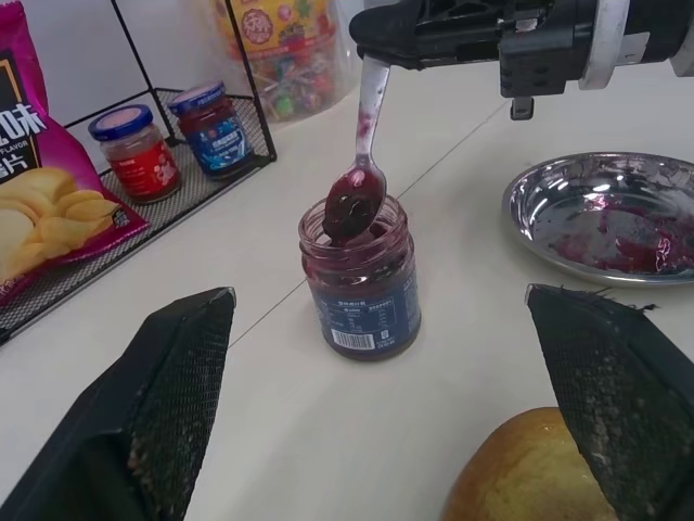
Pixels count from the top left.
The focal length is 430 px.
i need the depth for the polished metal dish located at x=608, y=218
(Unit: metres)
Roughly 0.283 m.

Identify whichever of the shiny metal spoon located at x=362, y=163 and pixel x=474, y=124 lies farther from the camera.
Pixel x=474, y=124.

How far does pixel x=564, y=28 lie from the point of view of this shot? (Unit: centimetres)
Roughly 16.0 cm.

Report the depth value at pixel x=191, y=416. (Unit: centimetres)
Roughly 7.5 cm.

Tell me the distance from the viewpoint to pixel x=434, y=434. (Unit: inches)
Roughly 7.9 in.

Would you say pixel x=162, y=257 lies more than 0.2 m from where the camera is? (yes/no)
Yes.

